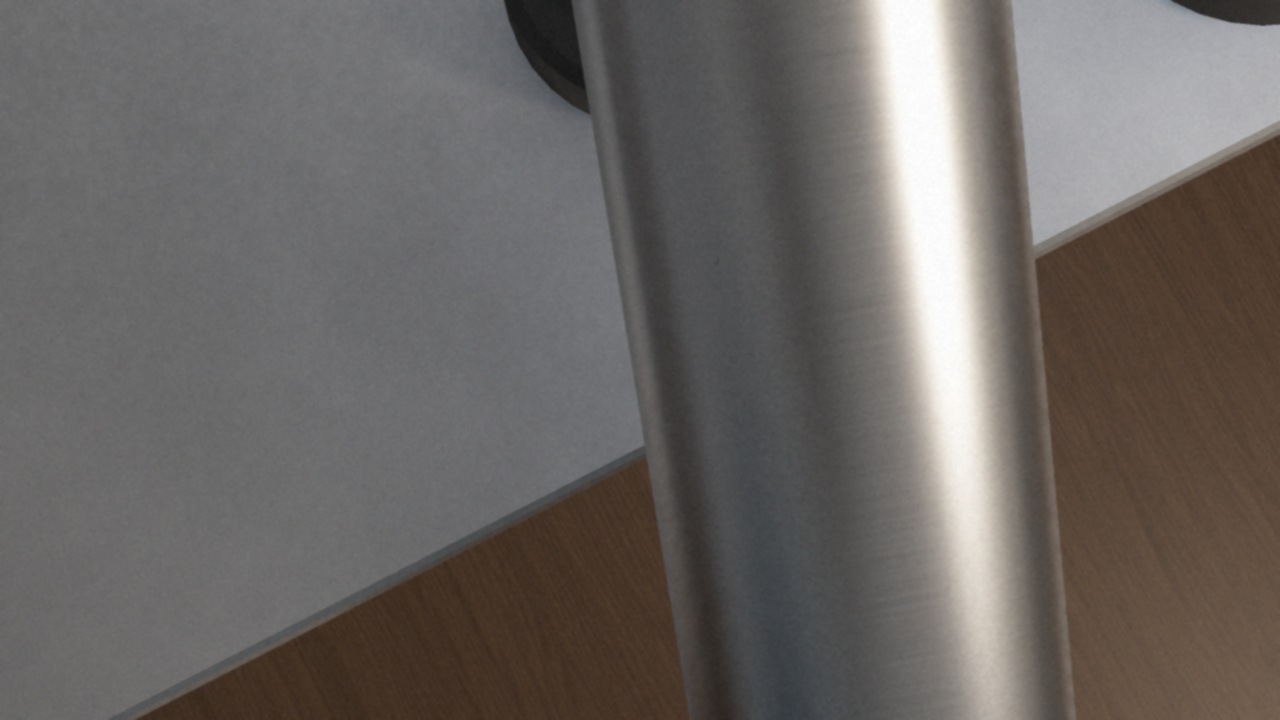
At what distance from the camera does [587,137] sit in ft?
1.772

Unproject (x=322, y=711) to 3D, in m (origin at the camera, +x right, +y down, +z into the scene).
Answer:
(-0.237, 0.262, 1.428)

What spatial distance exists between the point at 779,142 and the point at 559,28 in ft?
1.014

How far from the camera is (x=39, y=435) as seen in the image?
53.1 centimetres

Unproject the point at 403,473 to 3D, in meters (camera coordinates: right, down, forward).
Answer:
(-0.065, 0.031, 0.530)

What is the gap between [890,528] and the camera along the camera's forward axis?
0.223 metres

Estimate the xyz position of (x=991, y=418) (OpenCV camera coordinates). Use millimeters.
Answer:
(41, 7, 224)

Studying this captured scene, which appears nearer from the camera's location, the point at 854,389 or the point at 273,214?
the point at 854,389

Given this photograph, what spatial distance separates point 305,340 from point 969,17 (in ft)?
1.150

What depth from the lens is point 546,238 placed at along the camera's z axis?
1.761ft

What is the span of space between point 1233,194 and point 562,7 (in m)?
1.073

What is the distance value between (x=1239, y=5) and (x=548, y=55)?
0.190m

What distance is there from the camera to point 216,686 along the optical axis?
4.693 ft

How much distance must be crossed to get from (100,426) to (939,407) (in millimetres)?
363

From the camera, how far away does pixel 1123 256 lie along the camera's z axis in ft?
4.805

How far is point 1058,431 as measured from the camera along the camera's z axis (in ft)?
4.756

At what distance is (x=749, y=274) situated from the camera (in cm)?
21.5

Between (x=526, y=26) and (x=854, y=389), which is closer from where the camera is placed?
(x=854, y=389)

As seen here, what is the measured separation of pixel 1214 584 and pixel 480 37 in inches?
41.15

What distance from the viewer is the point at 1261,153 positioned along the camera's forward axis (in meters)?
1.473
